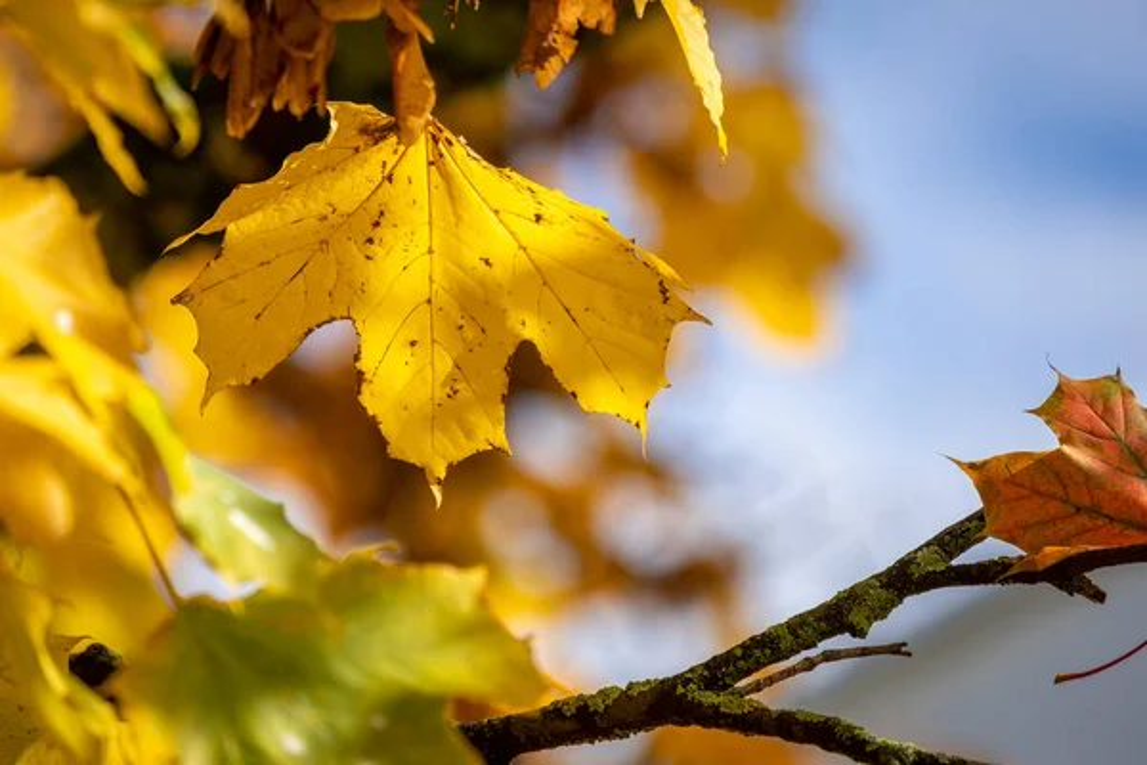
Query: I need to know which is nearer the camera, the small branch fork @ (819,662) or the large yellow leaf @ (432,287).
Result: The small branch fork.
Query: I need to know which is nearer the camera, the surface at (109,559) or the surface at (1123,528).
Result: The surface at (1123,528).
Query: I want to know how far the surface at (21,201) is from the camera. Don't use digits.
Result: Forty-three centimetres.
